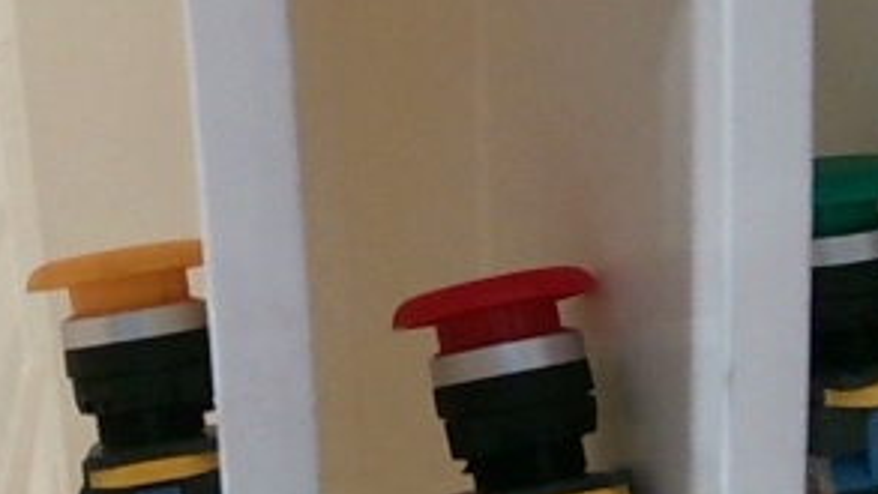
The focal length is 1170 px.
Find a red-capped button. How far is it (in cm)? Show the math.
Location: (501, 306)
Opposite edges: (403, 328), (588, 291)
Size in the image = √((588 − 403)² + (328 − 291)²) = 189 px
Physical size ≈ 3.4 cm
Depth = focal length × physical size ÷ size in the image = 1170 × 3.4 ÷ 189 = 21.0 cm
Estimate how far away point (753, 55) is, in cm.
14.7
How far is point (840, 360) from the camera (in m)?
0.222
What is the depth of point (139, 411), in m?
0.223
